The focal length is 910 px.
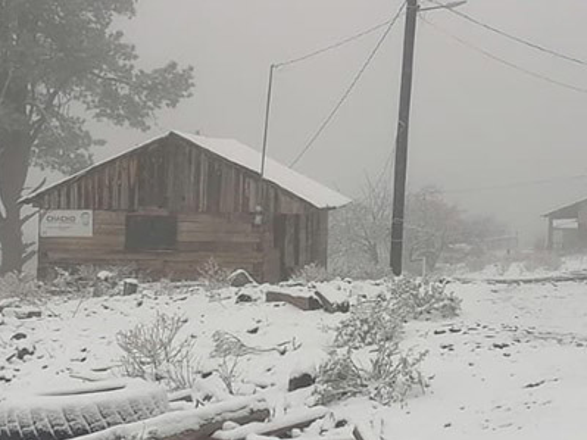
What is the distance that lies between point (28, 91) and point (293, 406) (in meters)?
22.7

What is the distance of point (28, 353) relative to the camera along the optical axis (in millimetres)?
13231

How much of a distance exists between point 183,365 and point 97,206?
1455cm

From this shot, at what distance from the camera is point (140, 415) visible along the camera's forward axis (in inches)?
317

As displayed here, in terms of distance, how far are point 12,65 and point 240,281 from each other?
42.6 feet

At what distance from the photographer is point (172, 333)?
37.3 ft

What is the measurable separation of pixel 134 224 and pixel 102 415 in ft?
56.8

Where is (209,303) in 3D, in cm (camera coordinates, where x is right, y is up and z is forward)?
(-148, -153, 1654)

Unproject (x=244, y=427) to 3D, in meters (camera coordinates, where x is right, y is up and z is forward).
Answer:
(-0.42, -1.84, 8.01)

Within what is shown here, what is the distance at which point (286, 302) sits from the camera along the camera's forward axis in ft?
51.9

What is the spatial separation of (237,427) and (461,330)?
538cm

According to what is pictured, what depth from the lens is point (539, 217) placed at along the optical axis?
2519 inches

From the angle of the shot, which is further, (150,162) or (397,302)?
(150,162)

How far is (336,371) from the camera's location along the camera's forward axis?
31.6 ft

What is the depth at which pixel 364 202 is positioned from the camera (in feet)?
181

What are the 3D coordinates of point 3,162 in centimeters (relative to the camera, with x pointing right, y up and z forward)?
(-928, 177, 3070)

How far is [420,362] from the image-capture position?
1033cm

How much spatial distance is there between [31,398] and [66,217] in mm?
17008

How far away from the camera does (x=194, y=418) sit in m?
7.77
